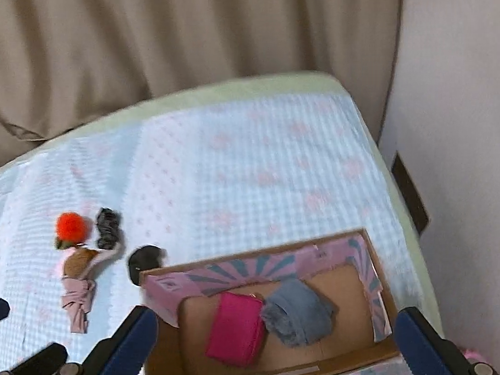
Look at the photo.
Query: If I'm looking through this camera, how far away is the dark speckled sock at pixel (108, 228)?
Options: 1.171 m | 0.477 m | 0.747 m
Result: 0.477 m
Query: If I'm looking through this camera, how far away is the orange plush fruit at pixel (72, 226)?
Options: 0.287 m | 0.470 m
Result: 0.470 m
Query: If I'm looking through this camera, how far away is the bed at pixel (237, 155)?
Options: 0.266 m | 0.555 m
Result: 0.555 m
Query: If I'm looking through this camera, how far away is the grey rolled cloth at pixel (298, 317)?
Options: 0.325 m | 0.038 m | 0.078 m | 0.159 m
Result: 0.325 m
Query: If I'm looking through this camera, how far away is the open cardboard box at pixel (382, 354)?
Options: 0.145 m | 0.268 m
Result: 0.268 m
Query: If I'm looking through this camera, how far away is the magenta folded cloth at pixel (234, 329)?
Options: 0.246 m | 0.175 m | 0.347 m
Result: 0.347 m
